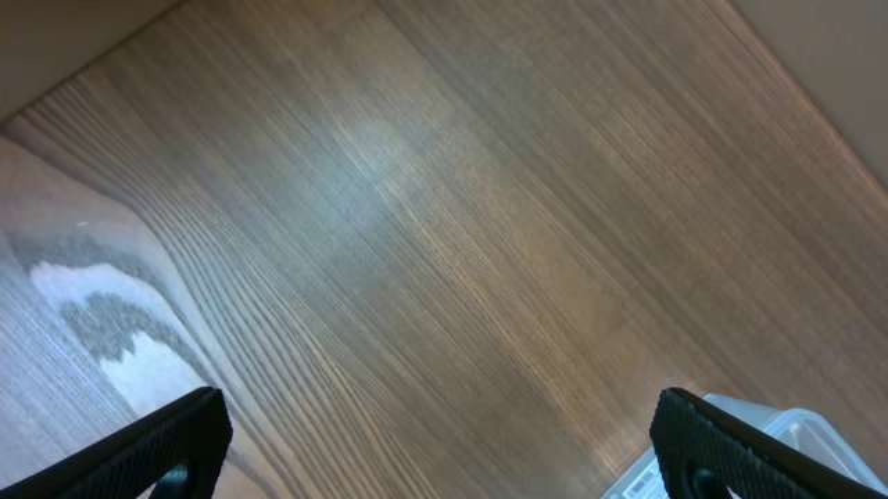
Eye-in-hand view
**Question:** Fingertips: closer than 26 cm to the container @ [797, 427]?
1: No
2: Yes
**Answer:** 1

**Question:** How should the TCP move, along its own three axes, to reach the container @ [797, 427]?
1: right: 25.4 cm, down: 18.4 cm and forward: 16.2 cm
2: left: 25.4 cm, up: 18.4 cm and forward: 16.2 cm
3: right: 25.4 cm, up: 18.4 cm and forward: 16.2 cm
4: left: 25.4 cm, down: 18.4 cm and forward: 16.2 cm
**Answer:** 1

